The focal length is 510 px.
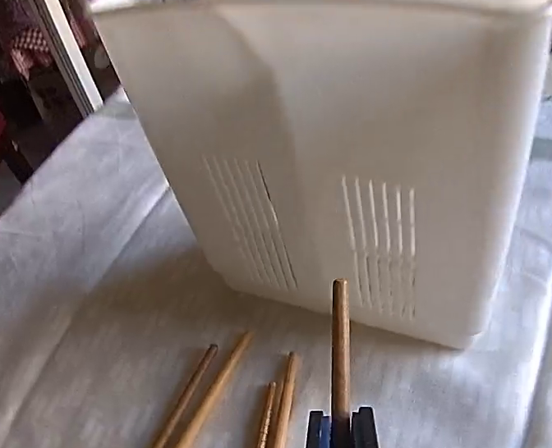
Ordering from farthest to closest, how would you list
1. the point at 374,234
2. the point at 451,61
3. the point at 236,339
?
the point at 236,339, the point at 374,234, the point at 451,61

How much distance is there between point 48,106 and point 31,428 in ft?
6.688

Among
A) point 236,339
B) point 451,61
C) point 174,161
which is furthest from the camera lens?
point 236,339

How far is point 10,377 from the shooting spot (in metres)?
0.247

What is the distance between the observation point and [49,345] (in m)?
0.256

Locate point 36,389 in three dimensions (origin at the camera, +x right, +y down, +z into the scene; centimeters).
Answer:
(-13.0, 8.2, 23.8)

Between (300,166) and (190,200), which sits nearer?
(300,166)

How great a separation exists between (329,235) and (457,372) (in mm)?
86

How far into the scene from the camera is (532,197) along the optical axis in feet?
0.836

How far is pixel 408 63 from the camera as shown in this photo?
4.23 inches

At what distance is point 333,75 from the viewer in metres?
0.120

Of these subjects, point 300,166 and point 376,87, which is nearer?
point 376,87

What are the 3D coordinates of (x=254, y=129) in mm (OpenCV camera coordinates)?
(-7, -28, 147)

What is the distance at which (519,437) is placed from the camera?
17.0cm

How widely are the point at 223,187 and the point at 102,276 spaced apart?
138mm

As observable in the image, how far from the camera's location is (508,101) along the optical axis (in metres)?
0.102

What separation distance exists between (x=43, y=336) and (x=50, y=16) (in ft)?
2.324

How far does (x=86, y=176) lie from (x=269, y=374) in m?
0.223

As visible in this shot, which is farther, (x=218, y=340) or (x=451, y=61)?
(x=218, y=340)

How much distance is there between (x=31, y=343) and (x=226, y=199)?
0.162m

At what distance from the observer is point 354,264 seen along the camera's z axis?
17.7cm

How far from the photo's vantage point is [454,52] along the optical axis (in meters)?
0.100

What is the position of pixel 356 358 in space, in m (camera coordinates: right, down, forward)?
(0.034, 0.058, 0.212)
